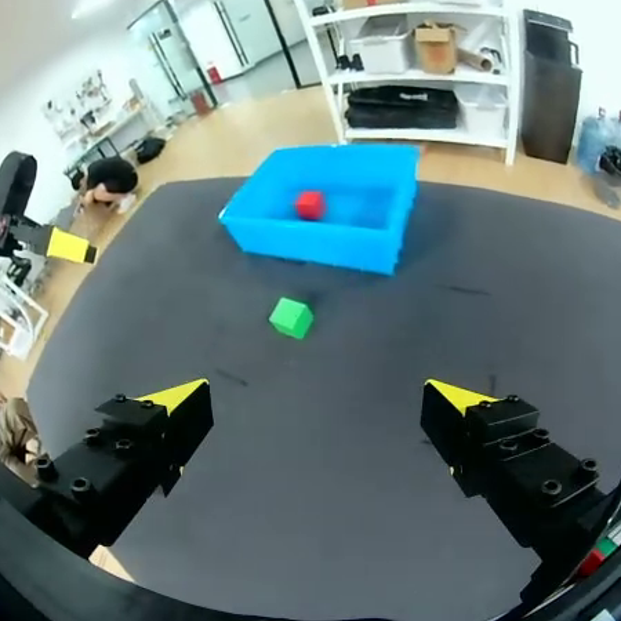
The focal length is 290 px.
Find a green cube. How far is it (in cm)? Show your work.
Position in the image: (291, 318)
Opposite edges: (275, 309), (310, 327)
Size in pixels = sqrt((310 - 275)^2 + (327 - 309)^2) = 39 px
Real size ≈ 4.1 cm
Distance = focal length * real size / size in pixels = 290 * 4.1 / 39 = 30.5 cm
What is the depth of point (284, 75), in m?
3.040
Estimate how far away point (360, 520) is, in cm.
18.8
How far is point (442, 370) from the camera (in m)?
0.252
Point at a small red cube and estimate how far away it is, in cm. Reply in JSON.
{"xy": [309, 203], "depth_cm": 38.7}
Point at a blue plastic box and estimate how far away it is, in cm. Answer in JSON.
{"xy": [365, 182], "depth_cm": 41.3}
